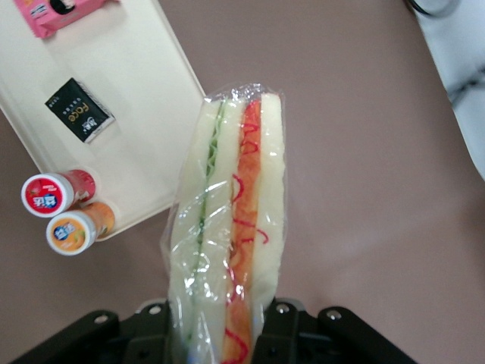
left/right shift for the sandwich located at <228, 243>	0.3 cm to the right.
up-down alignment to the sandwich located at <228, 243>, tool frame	3.4 cm up.
